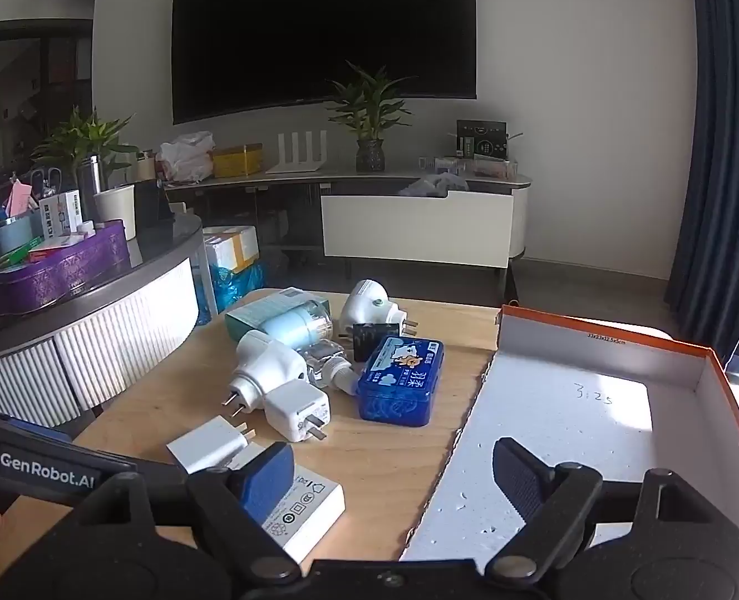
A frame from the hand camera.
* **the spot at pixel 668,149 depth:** 120 cm
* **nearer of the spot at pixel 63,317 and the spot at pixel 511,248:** the spot at pixel 63,317
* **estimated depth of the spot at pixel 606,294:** 143 cm
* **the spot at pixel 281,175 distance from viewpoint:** 148 cm
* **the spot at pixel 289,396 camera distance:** 30 cm
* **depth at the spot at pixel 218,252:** 127 cm
